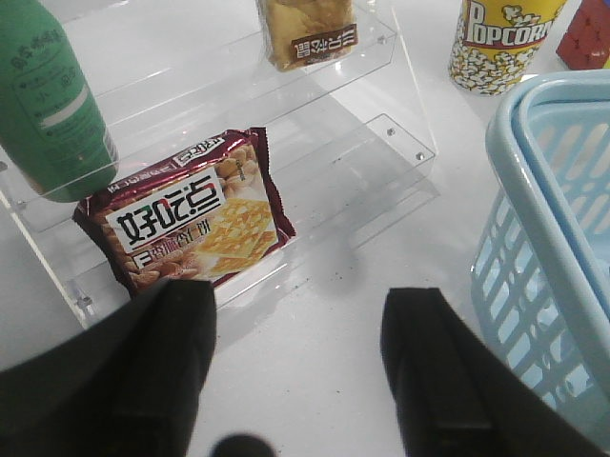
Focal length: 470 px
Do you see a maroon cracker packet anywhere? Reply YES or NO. YES
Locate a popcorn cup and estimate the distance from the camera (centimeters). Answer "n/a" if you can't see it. (500,43), 51.0 cm
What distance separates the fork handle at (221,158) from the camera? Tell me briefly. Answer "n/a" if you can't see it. n/a
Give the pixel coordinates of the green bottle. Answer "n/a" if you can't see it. (48,95)
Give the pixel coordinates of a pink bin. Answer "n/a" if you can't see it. n/a
